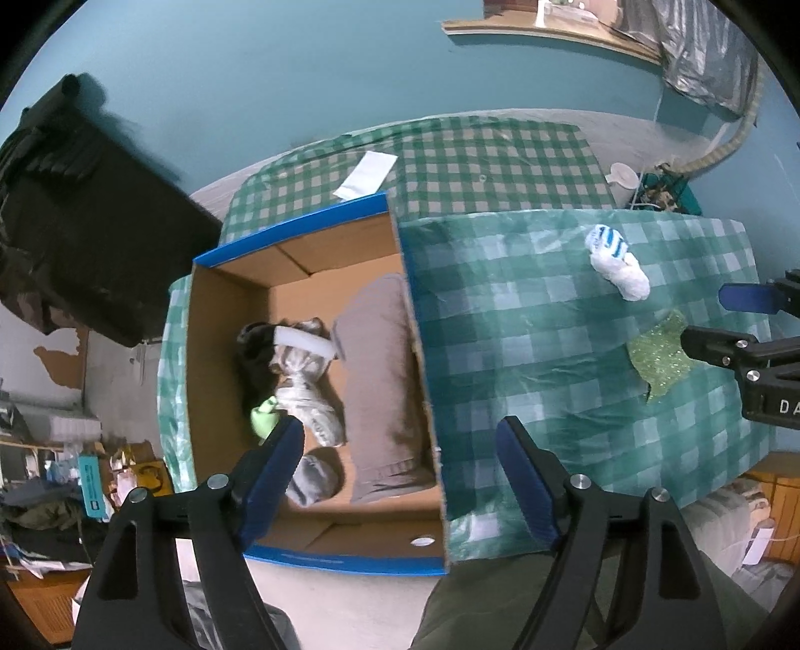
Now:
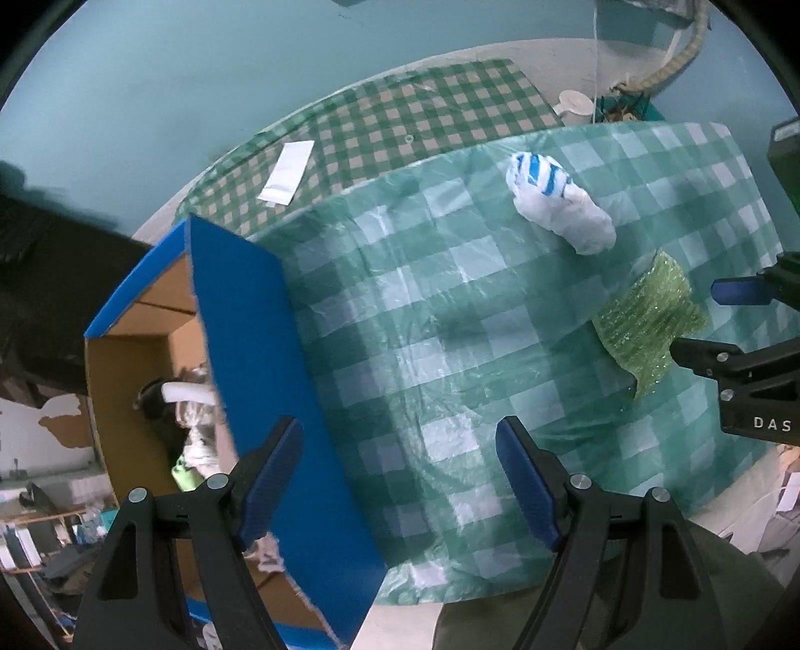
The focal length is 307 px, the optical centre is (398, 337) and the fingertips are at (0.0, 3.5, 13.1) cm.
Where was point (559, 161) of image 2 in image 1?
[622, 235]
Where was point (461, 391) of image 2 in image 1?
[538, 375]
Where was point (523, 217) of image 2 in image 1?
[593, 267]
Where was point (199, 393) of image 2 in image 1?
[310, 342]
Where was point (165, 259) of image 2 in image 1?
[339, 218]
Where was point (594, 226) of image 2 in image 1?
[637, 283]
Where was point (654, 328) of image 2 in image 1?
[664, 357]
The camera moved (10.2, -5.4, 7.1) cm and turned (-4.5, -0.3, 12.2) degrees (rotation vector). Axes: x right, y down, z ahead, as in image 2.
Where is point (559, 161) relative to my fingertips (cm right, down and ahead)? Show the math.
In image 1: (622, 235)
Lens distortion: too large to triangulate
Depth by eye ≈ 21.0 cm
Right of the camera ≈ 14.1 cm
Down from the camera ≈ -15.4 cm
From the fingertips = (right, down, depth) - fingertips = (14.1, -15.4, 21.0) - (0.0, 3.5, 13.1) = (14.1, -18.9, 7.9) cm
Is that point where the fingertips would close? no
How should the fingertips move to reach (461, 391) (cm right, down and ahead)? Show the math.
In image 1: (538, 375)
Lens distortion: too large to triangulate
Depth by eye ≈ 21.7 cm
Right of the camera ≈ 4.6 cm
Down from the camera ≈ 4.0 cm
From the fingertips = (right, down, depth) - fingertips = (4.6, 4.0, 21.7) - (0.0, 3.5, 13.1) = (4.6, 0.5, 8.6) cm
Is that point where the fingertips would close? no
